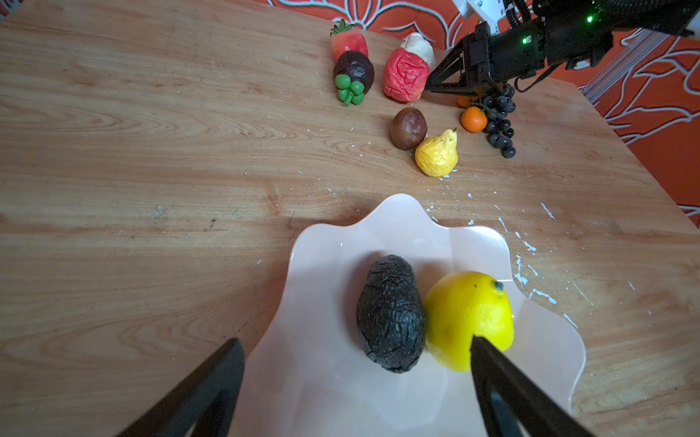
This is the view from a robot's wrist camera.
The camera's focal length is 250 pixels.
Q: To put the lemon dead centre, is aiming the camera a bit more to the right the correct fix?
A: yes
Q: To back off from the lemon, should the gripper head right or left in the camera's view?
A: left
